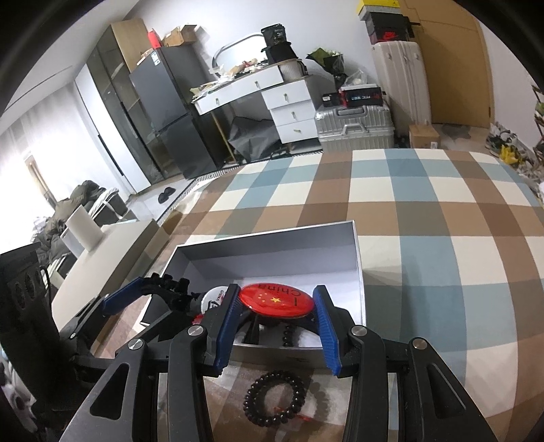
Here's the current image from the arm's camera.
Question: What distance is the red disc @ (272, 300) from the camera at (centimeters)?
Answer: Roughly 10.6 centimeters.

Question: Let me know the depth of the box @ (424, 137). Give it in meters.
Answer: That's 0.861 meters.

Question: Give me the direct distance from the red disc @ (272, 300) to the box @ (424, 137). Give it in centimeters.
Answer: I get 125.6 centimeters.

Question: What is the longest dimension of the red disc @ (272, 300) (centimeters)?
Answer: Roughly 4.0 centimeters at its longest.

